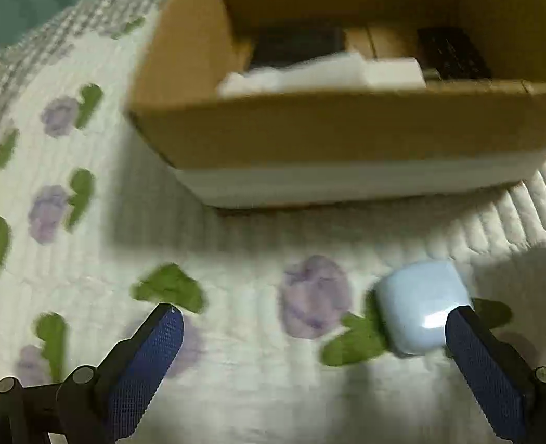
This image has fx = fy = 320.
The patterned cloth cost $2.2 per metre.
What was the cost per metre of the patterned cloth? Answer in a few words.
$2.2 per metre
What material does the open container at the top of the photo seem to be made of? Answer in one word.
Cardboard
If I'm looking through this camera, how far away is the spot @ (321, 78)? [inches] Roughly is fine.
6
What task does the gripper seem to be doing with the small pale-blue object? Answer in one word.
Grasping
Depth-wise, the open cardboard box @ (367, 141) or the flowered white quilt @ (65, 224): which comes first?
open cardboard box
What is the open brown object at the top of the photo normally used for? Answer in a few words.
Storing or carrying things
